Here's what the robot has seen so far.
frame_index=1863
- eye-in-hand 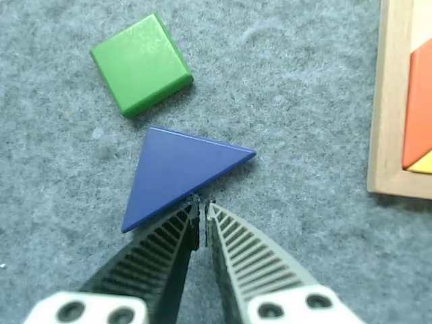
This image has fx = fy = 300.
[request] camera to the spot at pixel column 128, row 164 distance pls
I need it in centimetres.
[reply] 13.9 centimetres.
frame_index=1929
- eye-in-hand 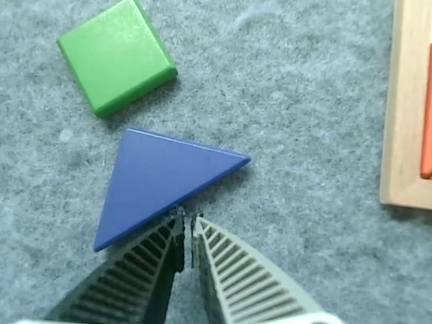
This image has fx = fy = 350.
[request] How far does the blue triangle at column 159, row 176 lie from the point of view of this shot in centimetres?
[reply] 12.7 centimetres.
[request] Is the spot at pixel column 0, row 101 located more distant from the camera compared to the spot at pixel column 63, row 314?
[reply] Yes.
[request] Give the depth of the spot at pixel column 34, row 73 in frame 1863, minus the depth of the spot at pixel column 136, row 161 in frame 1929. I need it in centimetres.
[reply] 2.1 centimetres.
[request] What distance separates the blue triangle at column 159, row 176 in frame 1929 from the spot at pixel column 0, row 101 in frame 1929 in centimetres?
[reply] 7.7 centimetres.
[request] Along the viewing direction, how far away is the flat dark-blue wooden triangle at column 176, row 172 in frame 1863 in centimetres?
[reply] 12.7 centimetres.
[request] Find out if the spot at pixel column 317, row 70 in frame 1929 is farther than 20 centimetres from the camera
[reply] No.
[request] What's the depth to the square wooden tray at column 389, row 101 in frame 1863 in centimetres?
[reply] 12.3 centimetres.
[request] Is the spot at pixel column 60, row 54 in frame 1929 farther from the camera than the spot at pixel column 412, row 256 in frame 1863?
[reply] Yes.
